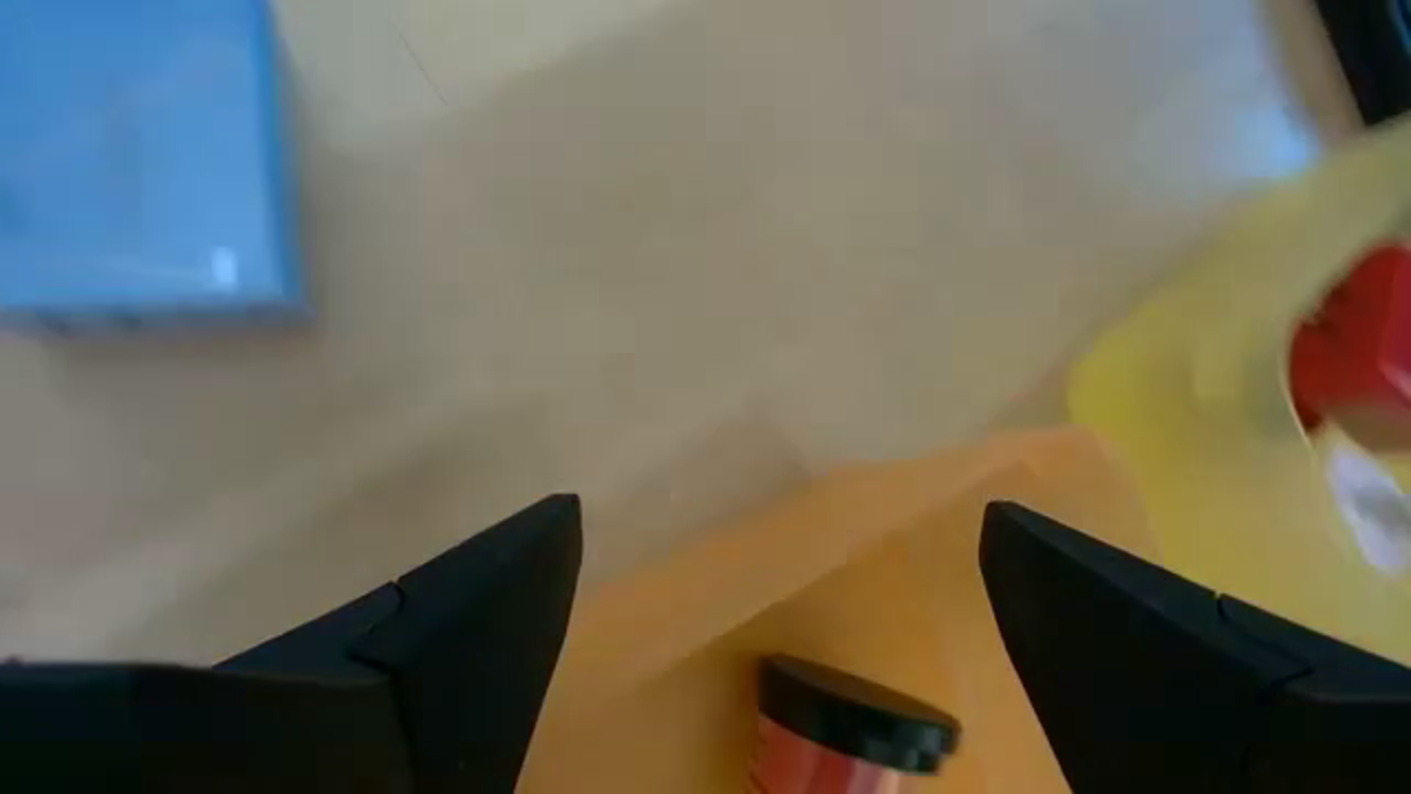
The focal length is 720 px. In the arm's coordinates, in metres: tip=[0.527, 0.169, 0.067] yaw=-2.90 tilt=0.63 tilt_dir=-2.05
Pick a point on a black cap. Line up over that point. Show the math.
Black cap: pixel (849, 739)
Spot straight below the gripper: (642, 513)
Offset right in the picture ≈ 0.029 m
Offset up in the picture ≈ -0.043 m
Picture right, in the arm's axes = (cos(yaw), sin(yaw)) = (cos(-2.90), sin(-2.90)) = (-0.971, -0.239)
Picture up, in the arm's axes = (-sin(yaw), cos(yaw)) = (0.239, -0.971)
Move = offset right * picture right + offset up * picture up = 0.029 * (-0.971, -0.239) + (-0.043) * (0.239, -0.971) = (-0.038, 0.035) m
Target = tip + move = (0.527, 0.169) + (-0.038, 0.035) = (0.489, 0.204) m
Length of the move = sqrt((-0.038)^2 + 0.035^2) = 0.052 m
Lined up already (within 0.02 m)? 0.052 >= 0.02, so no
